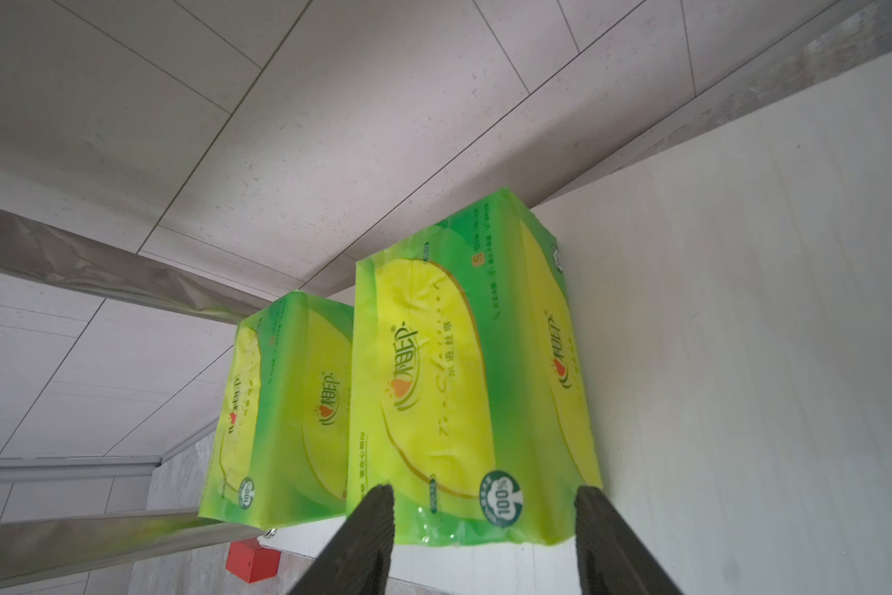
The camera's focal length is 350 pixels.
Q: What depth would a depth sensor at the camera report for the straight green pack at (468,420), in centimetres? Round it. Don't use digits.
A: thirteen centimetres
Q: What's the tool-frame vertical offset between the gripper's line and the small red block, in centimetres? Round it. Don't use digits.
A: thirty centimetres down
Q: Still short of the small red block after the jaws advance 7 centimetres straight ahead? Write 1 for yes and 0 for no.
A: 1
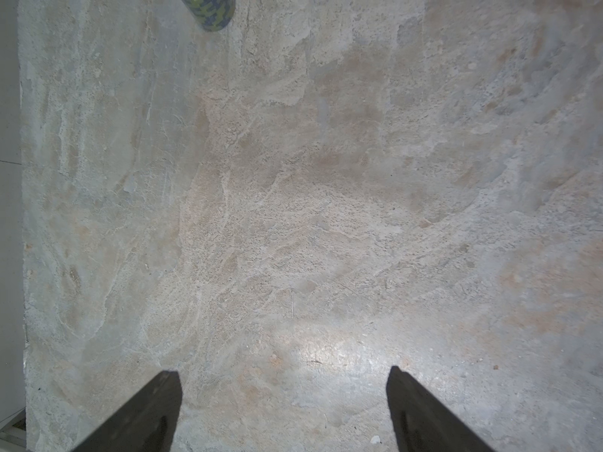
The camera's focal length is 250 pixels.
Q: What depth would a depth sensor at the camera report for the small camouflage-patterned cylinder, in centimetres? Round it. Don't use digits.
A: twenty-one centimetres
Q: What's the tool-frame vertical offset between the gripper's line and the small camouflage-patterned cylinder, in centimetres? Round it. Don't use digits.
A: fourteen centimetres up
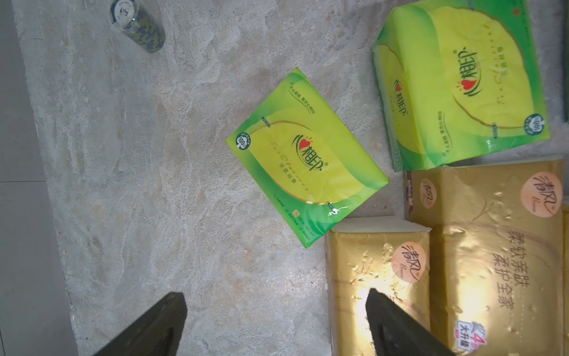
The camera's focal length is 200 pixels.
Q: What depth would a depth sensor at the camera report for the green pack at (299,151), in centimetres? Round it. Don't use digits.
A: eighteen centimetres
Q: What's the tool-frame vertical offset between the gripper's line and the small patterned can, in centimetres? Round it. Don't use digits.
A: fourteen centimetres up
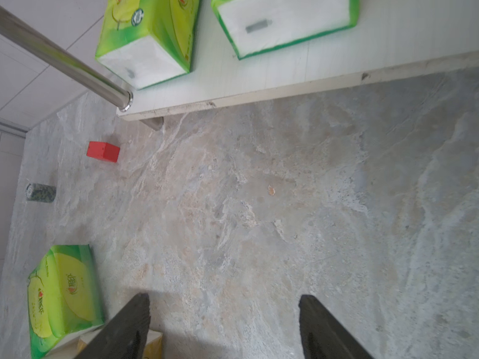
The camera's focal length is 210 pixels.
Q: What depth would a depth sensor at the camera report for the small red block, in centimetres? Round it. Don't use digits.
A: thirty-nine centimetres
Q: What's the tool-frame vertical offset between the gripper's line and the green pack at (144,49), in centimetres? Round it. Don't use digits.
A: eleven centimetres up
